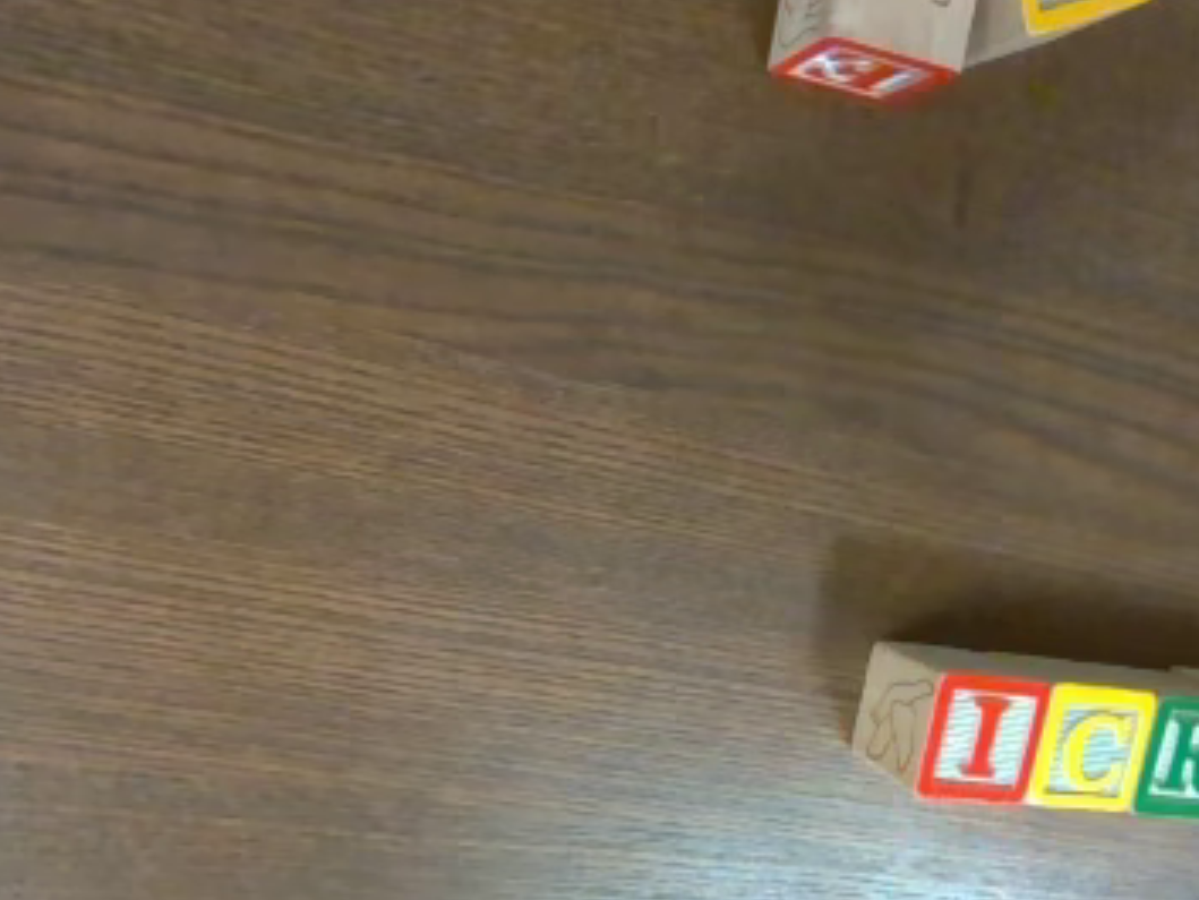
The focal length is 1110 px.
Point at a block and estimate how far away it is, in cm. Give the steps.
Location: (864, 35)
Opposite edges: (772, 42), (966, 42)
Size in the image = 966 - 772 = 194 px
Actual size ≈ 3.9 cm
Depth = focal length × actual size / size in the image = 1110 × 3.9 / 194 = 22.3 cm
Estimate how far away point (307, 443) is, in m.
0.229
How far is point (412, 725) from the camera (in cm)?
24.7
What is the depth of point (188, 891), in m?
0.242
